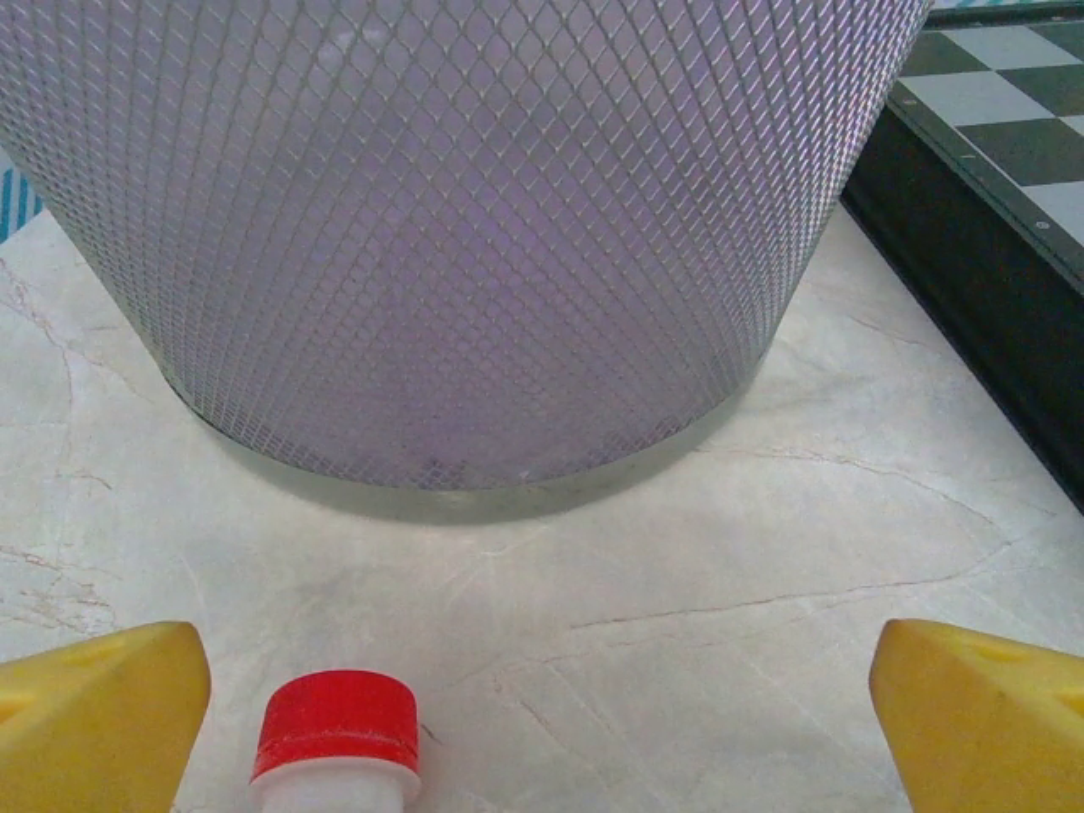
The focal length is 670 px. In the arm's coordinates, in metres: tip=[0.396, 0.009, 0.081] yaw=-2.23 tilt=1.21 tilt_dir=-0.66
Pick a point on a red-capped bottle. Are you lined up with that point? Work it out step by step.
Red-capped bottle: pixel (337, 737)
Spot straight below the gripper: (531, 780)
Offset right in the picture ≈ -0.035 m
Offset up in the picture ≈ -0.001 m
Picture right, in the arm's axes = (cos(yaw), sin(yaw)) = (cos(-2.23), sin(-2.23)) = (-0.612, -0.790)
Picture up, in the arm's axes = (-sin(yaw), cos(yaw)) = (0.790, -0.612)
Move = offset right * picture right + offset up * picture up = -0.035 * (-0.612, -0.790) + (-0.001) * (0.790, -0.612) = (0.021, 0.028) m
Target = tip + move = (0.396, 0.009) + (0.021, 0.028) = (0.417, 0.037) m
Length of the move = sqrt(0.021^2 + 0.028^2) = 0.035 m
Lined up (within 0.02 m)? 0.035 >= 0.02, so no
